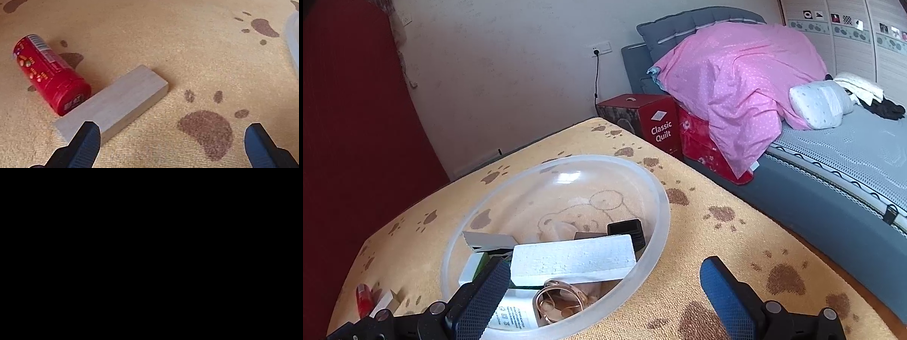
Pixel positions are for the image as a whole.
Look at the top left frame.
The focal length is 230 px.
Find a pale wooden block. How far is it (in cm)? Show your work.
Position in the image: (115, 105)
Edge pixels: (100, 90), (125, 127)
Span in the image = sqrt((125 - 100)**2 + (127 - 90)**2) = 45 px
Physical span ~ 3.3 cm
Distance from the camera = focal length * physical span / span in the image = 230 * 3.3 / 45 = 16.9 cm
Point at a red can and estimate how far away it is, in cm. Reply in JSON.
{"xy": [50, 72], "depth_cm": 15.6}
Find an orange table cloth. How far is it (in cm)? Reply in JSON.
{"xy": [171, 20], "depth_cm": 27.1}
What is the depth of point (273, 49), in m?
0.25
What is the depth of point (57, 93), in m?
0.15
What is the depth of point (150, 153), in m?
0.15
